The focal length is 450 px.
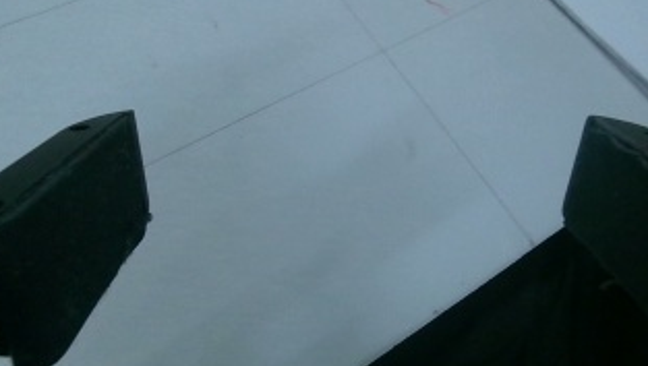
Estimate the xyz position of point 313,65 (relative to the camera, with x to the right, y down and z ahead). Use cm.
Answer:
(-0.5, -5.3, 20.2)

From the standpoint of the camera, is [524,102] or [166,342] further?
[524,102]

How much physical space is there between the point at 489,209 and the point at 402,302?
5.3 cm

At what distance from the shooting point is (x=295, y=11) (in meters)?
0.212

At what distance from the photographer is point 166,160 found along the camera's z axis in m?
0.180

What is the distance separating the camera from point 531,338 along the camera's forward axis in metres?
0.169

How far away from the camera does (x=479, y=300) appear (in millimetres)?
169

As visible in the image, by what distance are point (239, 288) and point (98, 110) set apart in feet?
0.313

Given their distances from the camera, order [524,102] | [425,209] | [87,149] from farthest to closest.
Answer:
[524,102] → [425,209] → [87,149]

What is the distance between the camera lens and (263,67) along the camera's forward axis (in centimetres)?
19.9

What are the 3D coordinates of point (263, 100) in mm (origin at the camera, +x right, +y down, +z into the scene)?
(-26, -36, 194)

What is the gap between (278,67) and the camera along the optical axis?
0.656 ft

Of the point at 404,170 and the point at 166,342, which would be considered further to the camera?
the point at 404,170

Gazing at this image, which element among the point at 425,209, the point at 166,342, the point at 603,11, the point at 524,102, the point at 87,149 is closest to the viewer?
the point at 87,149

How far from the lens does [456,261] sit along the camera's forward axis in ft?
0.570

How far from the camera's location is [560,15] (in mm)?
222

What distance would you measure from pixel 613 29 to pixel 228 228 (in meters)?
0.208

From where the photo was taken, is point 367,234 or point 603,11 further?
point 603,11

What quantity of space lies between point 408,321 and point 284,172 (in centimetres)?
7.4

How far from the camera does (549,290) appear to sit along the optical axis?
0.174 metres

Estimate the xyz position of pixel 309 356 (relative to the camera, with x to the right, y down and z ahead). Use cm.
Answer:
(-0.5, 6.1, 15.8)

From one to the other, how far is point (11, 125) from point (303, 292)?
0.136 meters

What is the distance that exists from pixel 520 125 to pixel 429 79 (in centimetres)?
4.5
